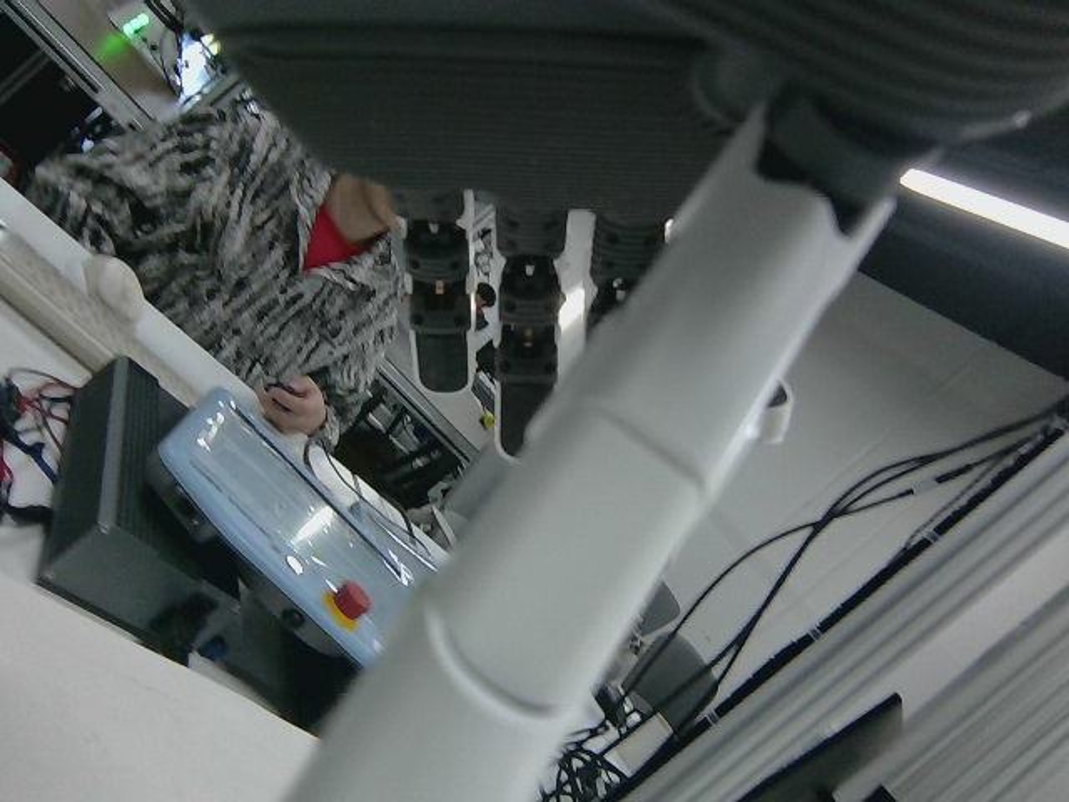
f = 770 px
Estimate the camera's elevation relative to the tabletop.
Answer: approximately 26.2cm
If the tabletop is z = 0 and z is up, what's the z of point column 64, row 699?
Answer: approximately 0.0cm
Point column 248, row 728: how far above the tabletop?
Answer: approximately 0.0cm
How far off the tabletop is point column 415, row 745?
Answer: approximately 23.1cm
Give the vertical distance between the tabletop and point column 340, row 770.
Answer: approximately 22.4cm
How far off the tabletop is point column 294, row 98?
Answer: approximately 25.7cm
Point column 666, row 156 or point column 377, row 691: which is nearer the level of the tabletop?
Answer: point column 377, row 691
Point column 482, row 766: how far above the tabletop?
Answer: approximately 23.5cm
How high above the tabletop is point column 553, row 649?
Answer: approximately 24.6cm
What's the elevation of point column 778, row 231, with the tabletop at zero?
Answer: approximately 28.6cm
